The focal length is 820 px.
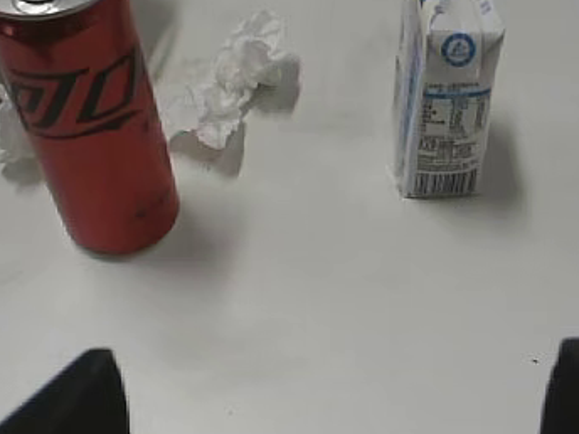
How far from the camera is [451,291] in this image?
37.9cm

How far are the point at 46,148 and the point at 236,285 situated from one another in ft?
0.339

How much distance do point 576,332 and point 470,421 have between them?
0.221ft

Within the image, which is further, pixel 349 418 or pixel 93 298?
pixel 93 298

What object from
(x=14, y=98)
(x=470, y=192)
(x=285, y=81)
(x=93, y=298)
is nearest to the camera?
(x=14, y=98)

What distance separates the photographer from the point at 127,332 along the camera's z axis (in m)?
0.373

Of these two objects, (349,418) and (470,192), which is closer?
(349,418)

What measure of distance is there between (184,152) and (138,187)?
0.076m

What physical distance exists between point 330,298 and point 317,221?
47 mm

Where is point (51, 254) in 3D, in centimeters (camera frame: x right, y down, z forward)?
(-11.3, 1.8, 40.3)

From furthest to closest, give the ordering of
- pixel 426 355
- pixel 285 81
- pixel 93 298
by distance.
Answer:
pixel 285 81 → pixel 93 298 → pixel 426 355

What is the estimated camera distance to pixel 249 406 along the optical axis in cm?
34.7

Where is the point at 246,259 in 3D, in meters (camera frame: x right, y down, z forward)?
(-0.020, 0.021, 0.396)

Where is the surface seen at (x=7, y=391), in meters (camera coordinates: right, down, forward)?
(-0.118, 0.073, 0.357)

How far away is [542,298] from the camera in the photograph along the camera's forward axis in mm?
374

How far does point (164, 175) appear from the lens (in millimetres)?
384

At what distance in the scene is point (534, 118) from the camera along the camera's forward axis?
0.451m

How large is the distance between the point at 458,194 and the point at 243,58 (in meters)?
0.135

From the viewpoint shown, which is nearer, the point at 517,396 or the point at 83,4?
the point at 83,4

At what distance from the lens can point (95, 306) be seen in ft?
1.256

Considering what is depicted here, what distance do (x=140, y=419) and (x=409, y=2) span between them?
217 millimetres

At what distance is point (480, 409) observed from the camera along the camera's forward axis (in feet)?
1.115

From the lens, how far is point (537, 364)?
0.352 m
